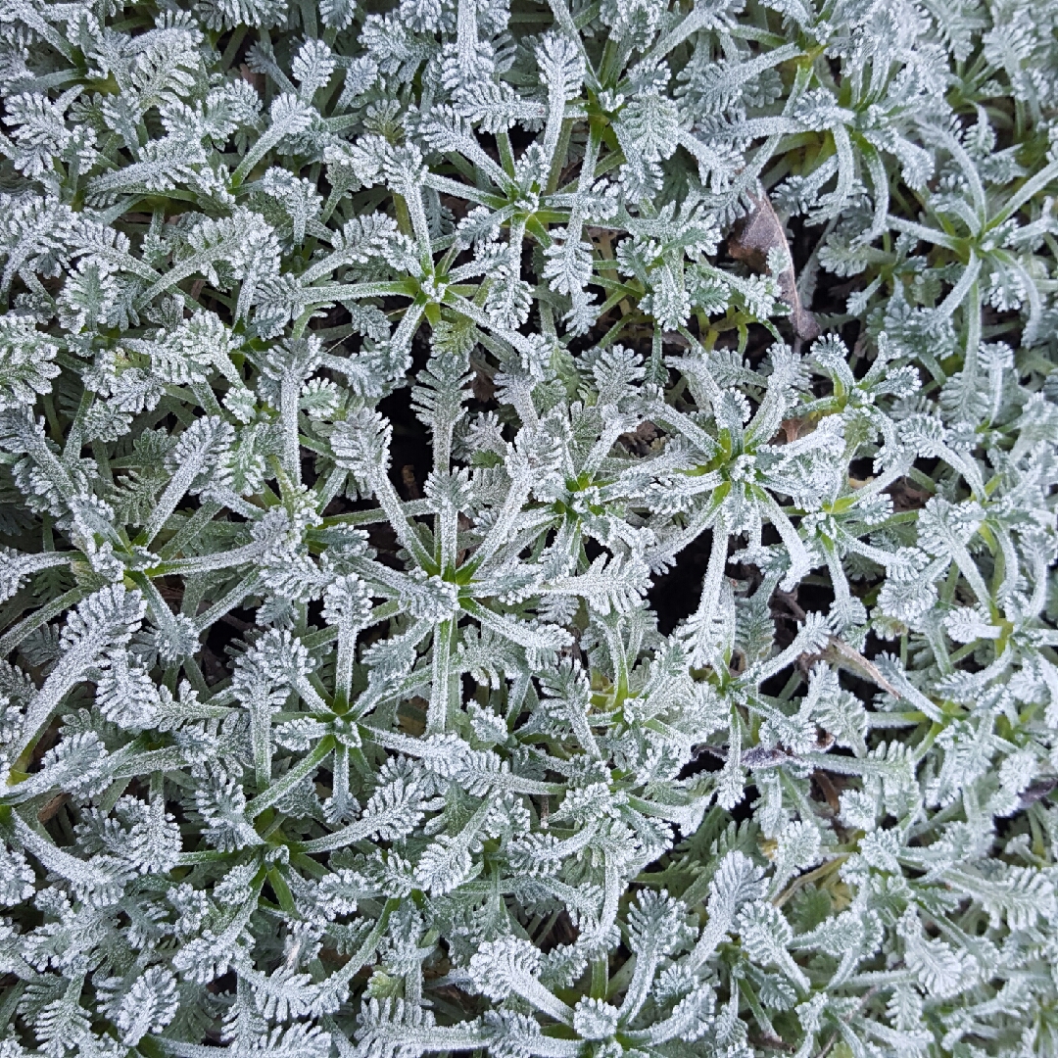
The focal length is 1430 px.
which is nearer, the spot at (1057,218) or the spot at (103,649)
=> The spot at (103,649).
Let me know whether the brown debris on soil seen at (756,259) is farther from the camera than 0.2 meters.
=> Yes.
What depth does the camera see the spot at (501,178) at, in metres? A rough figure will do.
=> 0.36 meters.
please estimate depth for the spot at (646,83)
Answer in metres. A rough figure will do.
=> 0.36 meters.
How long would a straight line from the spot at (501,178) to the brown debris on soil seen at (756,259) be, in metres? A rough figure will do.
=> 0.08 meters.
